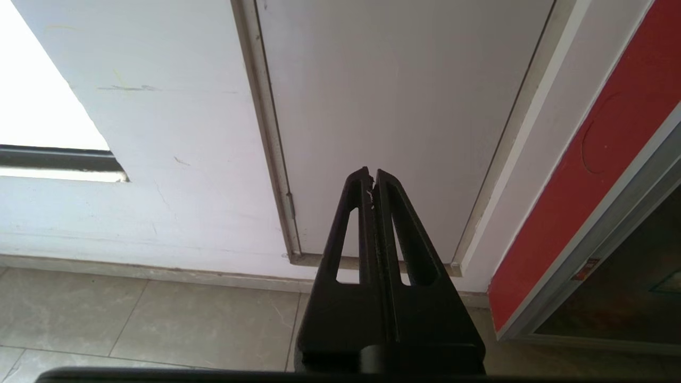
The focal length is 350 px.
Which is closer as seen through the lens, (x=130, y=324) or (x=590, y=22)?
(x=590, y=22)

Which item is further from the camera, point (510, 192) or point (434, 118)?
point (510, 192)

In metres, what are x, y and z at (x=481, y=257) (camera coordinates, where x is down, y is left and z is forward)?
(0.190, -0.414, 1.027)

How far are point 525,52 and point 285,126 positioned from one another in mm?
502

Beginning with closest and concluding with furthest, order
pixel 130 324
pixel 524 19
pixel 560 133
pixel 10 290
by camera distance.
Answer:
pixel 524 19 < pixel 560 133 < pixel 130 324 < pixel 10 290

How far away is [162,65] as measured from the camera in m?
0.680

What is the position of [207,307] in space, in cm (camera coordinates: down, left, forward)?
(41.0, 48.7, 123.8)

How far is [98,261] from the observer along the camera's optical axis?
128.7cm

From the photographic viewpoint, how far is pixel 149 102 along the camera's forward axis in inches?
29.43

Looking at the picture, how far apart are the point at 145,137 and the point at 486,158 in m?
0.805

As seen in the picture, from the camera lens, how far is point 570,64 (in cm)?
59.7

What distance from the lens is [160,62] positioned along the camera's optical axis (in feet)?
2.220

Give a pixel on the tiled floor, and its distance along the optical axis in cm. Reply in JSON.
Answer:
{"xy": [133, 319], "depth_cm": 121.3}

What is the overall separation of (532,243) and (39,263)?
1.722 metres

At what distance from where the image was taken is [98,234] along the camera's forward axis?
115.4cm

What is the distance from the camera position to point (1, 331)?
47.21 inches

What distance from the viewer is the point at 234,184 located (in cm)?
90.8

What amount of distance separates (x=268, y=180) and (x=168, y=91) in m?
0.301
